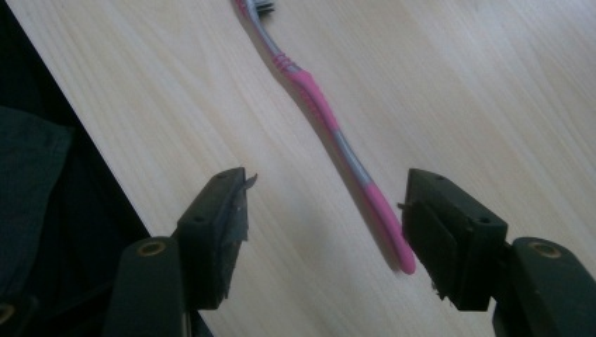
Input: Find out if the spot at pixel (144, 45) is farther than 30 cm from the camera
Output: No
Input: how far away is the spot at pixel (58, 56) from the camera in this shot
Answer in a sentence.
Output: The depth of the spot at pixel (58, 56) is 15.4 cm.
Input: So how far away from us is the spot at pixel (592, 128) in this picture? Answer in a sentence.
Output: Looking through the camera, the spot at pixel (592, 128) is about 19.4 cm away.
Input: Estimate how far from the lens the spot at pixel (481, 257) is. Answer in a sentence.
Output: By my estimate, the spot at pixel (481, 257) is 7.0 cm from the camera.
